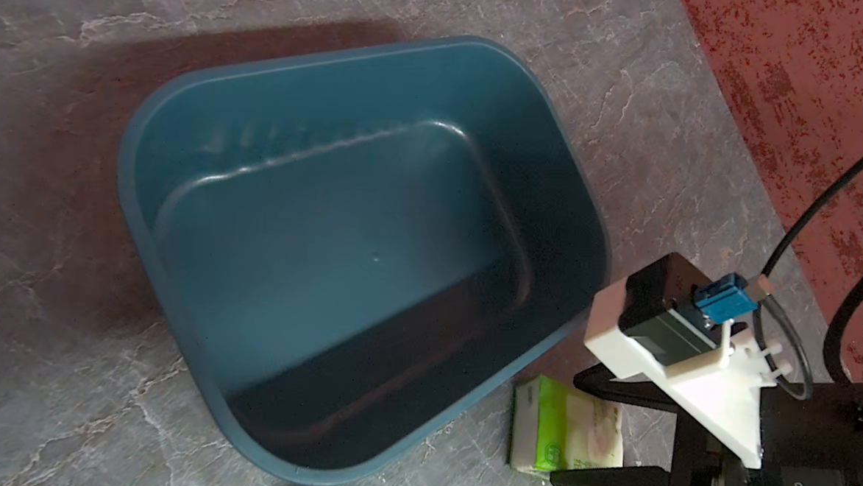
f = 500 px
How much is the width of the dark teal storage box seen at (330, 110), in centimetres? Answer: Around 16.4 centimetres.
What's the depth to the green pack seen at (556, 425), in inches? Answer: Around 11.7 inches.
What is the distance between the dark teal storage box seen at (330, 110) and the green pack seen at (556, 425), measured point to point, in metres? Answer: Around 0.213 metres.
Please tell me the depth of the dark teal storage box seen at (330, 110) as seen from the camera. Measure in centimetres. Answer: Around 26.8 centimetres.
